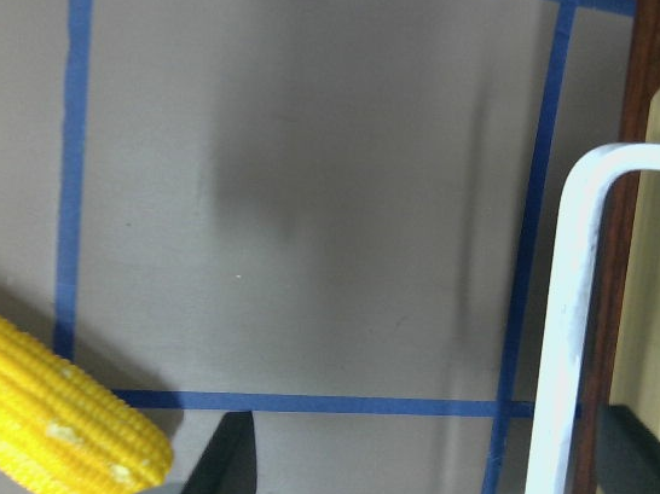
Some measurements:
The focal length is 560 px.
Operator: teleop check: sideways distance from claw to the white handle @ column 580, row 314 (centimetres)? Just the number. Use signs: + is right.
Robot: 4.9
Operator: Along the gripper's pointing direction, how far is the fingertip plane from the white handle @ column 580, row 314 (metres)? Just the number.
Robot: 0.014
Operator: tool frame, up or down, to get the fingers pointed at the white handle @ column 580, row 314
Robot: up
